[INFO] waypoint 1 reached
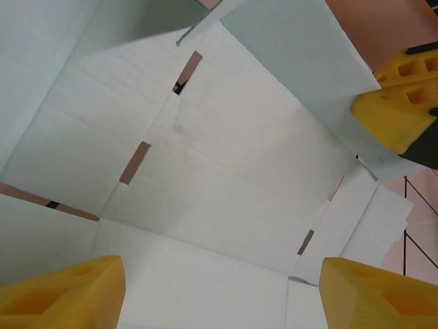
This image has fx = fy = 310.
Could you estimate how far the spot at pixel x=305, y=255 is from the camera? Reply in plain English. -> Approximately 21.9 centimetres.
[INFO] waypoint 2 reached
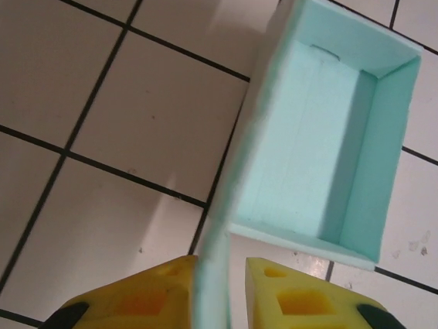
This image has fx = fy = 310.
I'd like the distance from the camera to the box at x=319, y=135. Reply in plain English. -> Roughly 23.5 centimetres from the viewpoint.
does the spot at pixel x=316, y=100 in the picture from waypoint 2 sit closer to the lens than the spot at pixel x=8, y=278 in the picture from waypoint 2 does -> No.
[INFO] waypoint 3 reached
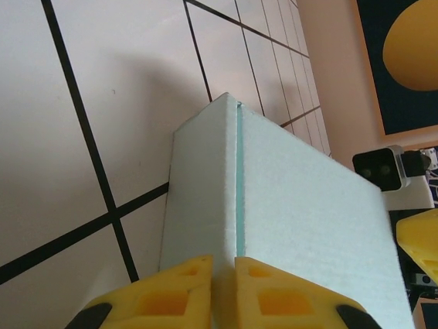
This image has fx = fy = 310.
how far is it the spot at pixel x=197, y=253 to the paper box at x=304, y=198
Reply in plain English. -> 6.6 centimetres
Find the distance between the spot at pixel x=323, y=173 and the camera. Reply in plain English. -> 17.2 centimetres.
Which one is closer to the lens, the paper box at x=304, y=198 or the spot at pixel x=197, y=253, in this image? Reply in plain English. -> The spot at pixel x=197, y=253 is closer.
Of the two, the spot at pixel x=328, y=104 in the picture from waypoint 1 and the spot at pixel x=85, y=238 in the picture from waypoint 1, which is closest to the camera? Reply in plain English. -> The spot at pixel x=85, y=238 in the picture from waypoint 1 is in front.
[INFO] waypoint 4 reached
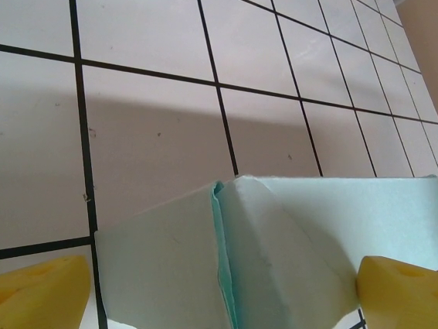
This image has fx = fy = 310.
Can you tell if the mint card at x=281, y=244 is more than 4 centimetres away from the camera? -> Yes.
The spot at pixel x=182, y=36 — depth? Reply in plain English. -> Close to 22.7 centimetres.
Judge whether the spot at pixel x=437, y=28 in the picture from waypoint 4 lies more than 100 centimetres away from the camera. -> No.
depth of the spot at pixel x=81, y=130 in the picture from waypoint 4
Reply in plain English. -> Around 16.2 centimetres.
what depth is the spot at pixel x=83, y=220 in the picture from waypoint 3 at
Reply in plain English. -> 9.7 centimetres from the camera.
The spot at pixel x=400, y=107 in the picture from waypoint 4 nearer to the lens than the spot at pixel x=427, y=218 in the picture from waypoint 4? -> No.
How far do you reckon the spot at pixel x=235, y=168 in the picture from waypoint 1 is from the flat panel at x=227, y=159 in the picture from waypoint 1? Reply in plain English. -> Best guess: 0.8 centimetres.
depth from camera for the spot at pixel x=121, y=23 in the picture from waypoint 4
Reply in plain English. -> It's roughly 19.8 centimetres from the lens.
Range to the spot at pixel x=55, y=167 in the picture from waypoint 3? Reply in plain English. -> Looks like 9.1 centimetres.
